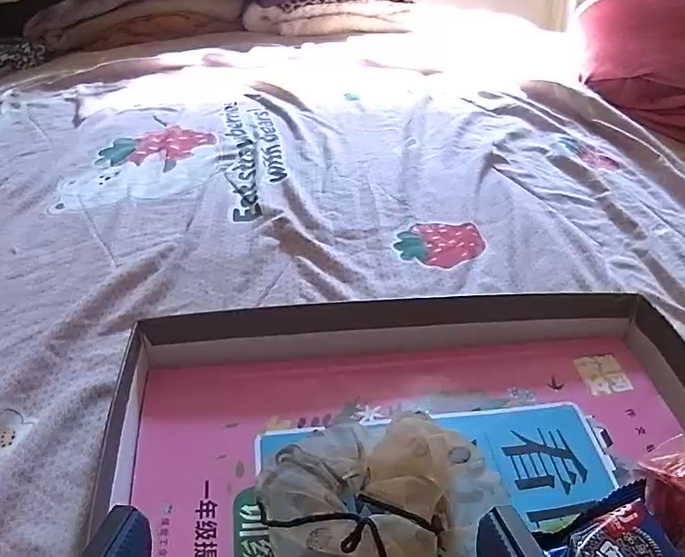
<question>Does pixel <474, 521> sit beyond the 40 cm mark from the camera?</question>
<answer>No.</answer>
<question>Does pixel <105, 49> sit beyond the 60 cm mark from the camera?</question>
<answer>Yes.</answer>
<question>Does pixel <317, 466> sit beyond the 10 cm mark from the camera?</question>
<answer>Yes.</answer>
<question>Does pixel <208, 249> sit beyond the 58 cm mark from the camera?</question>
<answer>No.</answer>
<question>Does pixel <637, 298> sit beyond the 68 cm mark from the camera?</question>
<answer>No.</answer>
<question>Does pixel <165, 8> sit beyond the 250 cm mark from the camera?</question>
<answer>No.</answer>
